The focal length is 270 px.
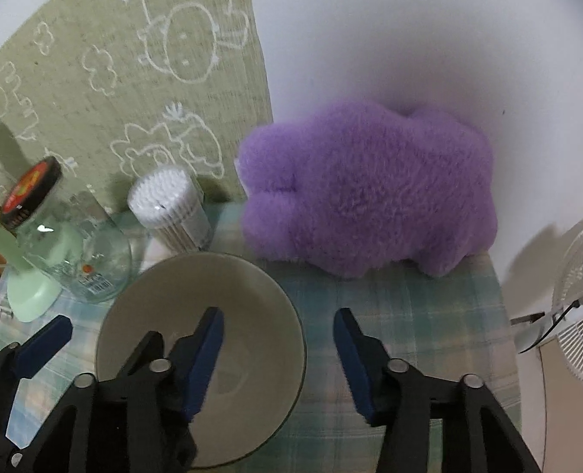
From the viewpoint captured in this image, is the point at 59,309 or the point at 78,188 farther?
the point at 59,309

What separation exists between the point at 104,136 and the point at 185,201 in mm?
136

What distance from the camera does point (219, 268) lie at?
15.4 centimetres

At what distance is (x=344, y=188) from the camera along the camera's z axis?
17.0 cm

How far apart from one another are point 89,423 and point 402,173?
19.1cm

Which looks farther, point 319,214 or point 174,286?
point 319,214

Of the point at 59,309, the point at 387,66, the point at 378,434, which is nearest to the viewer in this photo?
the point at 378,434

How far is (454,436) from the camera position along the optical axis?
0.049 m

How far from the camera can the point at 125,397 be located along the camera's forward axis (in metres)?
0.059

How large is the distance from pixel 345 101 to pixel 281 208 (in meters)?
0.095

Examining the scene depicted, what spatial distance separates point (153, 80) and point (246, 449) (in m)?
0.263

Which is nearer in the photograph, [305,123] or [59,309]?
[305,123]

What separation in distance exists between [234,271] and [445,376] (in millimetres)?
171

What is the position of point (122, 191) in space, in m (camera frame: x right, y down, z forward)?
(-0.205, -0.057, 0.276)

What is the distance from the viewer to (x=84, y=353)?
18.1cm

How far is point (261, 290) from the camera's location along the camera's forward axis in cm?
14.2

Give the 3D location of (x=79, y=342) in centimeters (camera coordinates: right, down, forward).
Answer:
(-21.1, 10.5, 18.7)

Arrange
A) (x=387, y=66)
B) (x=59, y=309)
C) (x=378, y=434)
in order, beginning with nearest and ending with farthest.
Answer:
(x=378, y=434) < (x=387, y=66) < (x=59, y=309)

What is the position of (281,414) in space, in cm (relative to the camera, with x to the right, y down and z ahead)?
(-0.4, 7.9, 10.0)

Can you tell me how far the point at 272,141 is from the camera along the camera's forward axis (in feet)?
0.618

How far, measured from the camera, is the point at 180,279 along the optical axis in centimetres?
15.5

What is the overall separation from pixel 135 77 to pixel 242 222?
0.534ft

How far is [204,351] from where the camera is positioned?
0.084 m
